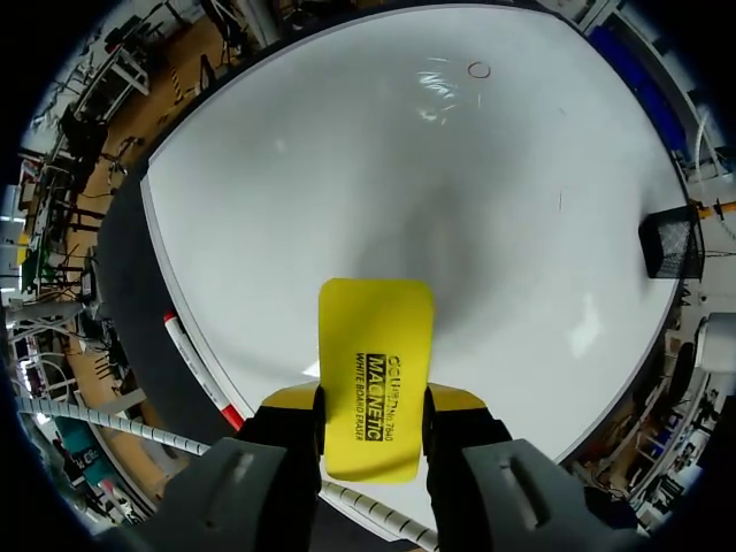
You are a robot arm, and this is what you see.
[request] Checking: how far is point [382, 313] from my camera right now?
[reply] ~9.3 cm
[request] Checking: how far is point [393, 151] from my camera right now?
[reply] ~16.6 cm
[request] Checking: how far is point [497, 391] from my camera right now?
[reply] ~16.6 cm
[request] Checking: how far is point [359, 175] from my camera right now?
[reply] ~16.7 cm
